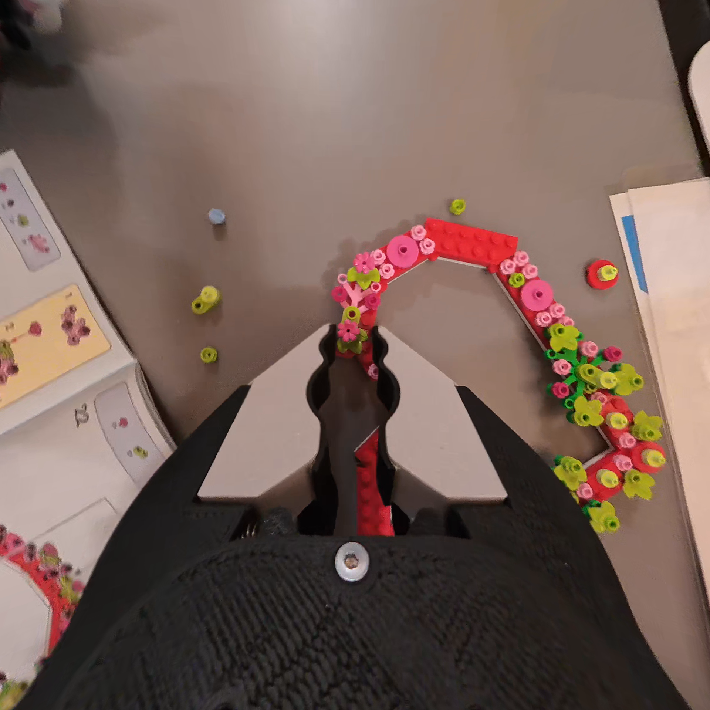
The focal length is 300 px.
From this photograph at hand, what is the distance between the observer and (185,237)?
0.511ft

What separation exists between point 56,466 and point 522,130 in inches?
11.56

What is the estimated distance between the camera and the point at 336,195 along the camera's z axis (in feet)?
0.53

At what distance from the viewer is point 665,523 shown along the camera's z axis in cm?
15.8

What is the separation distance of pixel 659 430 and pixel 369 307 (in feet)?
0.56

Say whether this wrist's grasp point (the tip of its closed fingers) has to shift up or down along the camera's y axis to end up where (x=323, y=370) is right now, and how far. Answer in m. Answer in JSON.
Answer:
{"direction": "down", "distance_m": 0.019}

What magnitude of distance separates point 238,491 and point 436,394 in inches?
2.35

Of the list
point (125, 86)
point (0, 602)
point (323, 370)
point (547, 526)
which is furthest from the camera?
point (125, 86)

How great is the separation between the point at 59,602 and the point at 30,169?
0.21 meters

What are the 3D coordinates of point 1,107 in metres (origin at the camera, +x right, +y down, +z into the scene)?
(-0.184, -0.129, 0.155)

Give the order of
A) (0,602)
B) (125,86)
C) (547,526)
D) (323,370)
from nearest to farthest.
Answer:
1. (547,526)
2. (323,370)
3. (0,602)
4. (125,86)

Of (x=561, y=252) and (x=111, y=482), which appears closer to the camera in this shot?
(x=111, y=482)

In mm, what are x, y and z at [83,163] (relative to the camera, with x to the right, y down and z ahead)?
(-141, -100, 155)

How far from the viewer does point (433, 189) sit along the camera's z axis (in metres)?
0.16

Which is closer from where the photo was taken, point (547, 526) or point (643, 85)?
point (547, 526)

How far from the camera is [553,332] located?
15.0 cm

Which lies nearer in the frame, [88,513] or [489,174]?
[88,513]

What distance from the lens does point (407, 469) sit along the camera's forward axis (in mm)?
69

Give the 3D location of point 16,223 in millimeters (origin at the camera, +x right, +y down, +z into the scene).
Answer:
(-172, -67, 151)

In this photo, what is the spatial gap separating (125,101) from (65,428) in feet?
0.56

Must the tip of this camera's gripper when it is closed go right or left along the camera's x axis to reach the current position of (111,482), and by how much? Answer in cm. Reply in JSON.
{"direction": "left", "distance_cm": 11.3}

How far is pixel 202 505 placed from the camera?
0.207 feet

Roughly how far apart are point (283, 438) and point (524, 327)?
143mm

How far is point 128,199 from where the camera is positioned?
0.510 ft

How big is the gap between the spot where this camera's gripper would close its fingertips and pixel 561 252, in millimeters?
122

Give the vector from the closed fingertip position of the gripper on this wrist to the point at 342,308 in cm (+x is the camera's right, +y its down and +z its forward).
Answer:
(-0.6, -1.1, 0.4)

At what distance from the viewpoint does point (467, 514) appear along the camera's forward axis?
61mm
